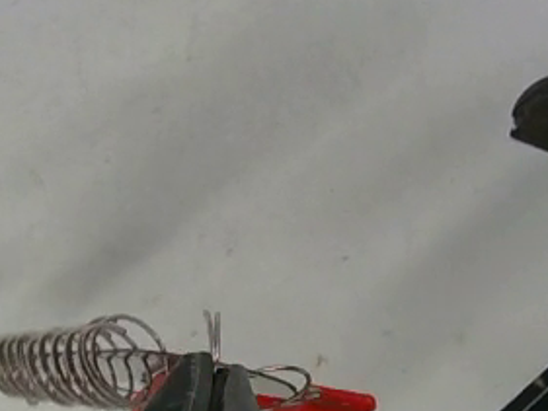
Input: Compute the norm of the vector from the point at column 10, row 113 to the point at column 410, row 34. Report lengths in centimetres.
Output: approx 23.8 centimetres
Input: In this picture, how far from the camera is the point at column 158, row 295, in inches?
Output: 15.9 inches or so.
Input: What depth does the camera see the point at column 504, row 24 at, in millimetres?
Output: Approximately 502 millimetres.
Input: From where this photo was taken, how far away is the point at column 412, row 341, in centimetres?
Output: 46.7 centimetres, roughly.
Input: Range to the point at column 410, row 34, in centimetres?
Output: Maybe 47.3 centimetres.
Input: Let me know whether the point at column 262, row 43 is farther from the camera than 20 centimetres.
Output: Yes.
